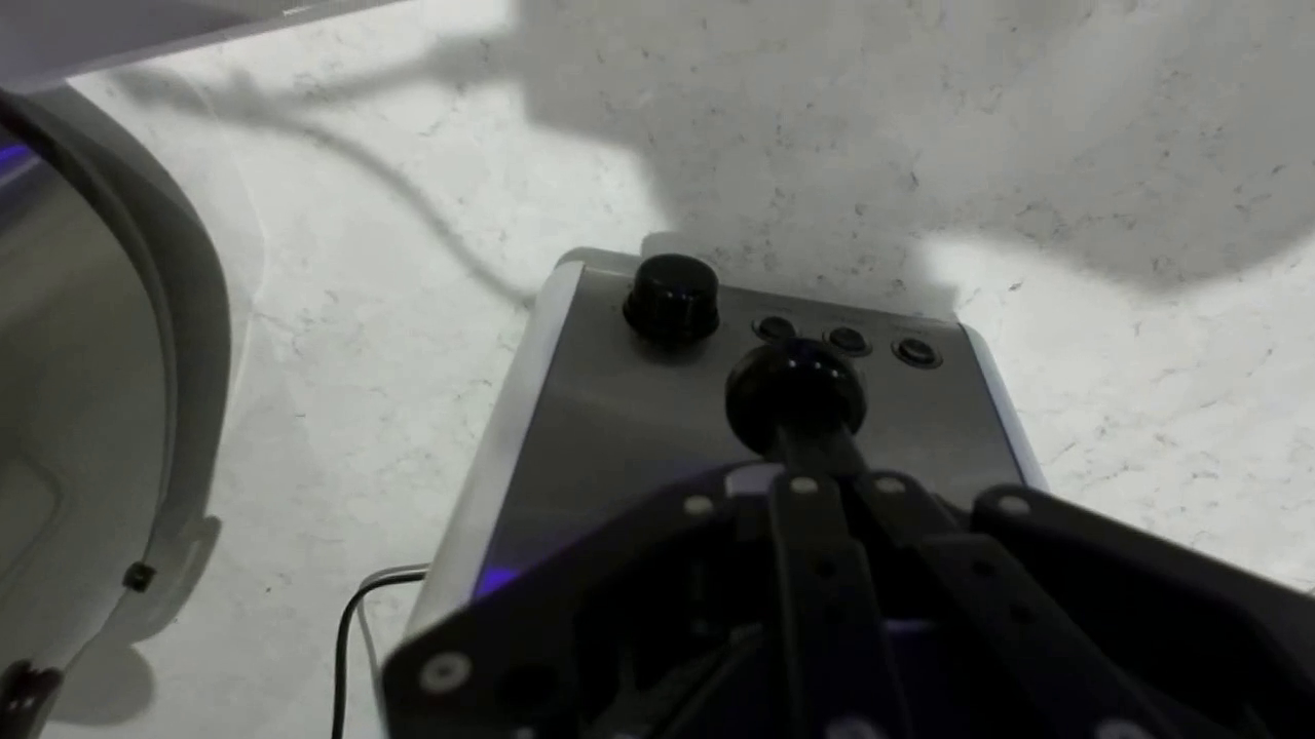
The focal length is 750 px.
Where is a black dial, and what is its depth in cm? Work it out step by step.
Position in the image: (673, 299)
Opposite edges: (670, 254), (670, 348)
Size in the image = 348 − 254 = 94 px
True size ≈ 2.9 cm
Depth = focal length × true size / size in the image = 750 × 2.9 / 94 = 23.1 cm
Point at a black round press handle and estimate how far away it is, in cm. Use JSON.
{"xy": [796, 394], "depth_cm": 16.7}
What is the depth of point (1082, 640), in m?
0.083
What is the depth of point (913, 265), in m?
0.271
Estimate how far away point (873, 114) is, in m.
0.240
